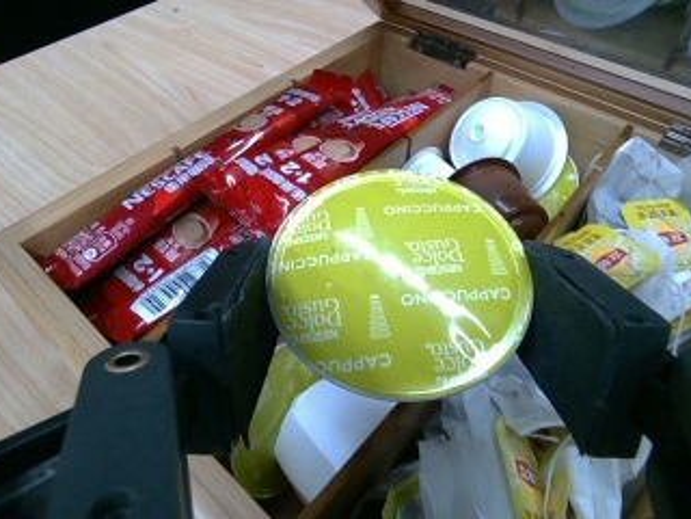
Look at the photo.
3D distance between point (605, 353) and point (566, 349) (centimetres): 1
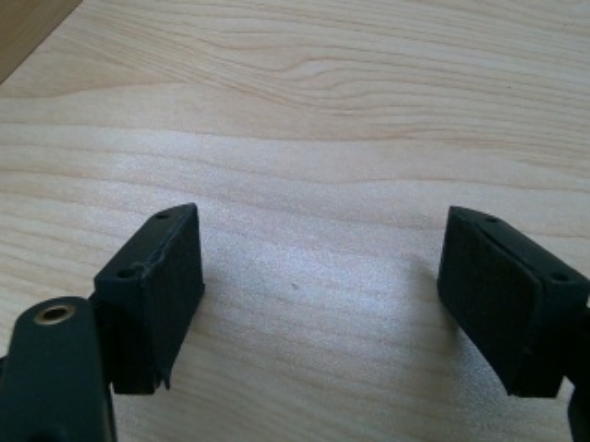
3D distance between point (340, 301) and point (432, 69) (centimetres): 10
